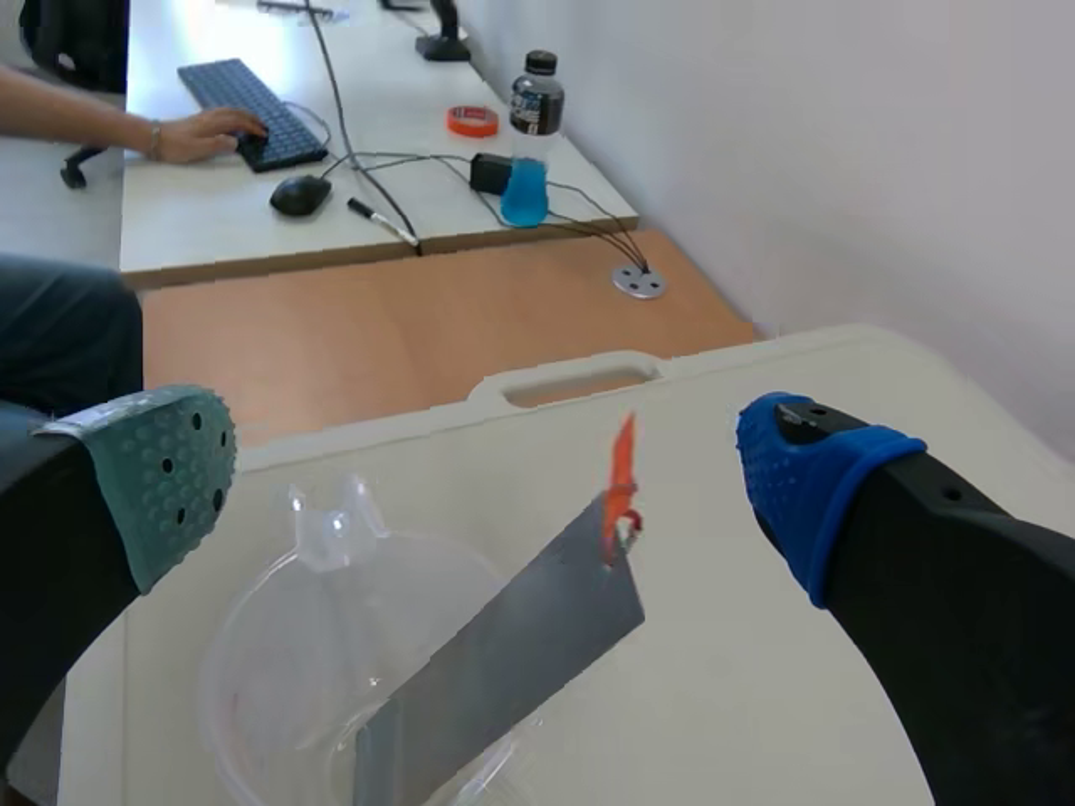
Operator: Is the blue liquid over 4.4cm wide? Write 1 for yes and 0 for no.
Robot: 1
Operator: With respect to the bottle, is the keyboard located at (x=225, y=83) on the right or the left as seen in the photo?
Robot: Left
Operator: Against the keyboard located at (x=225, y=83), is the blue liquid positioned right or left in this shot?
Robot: Right
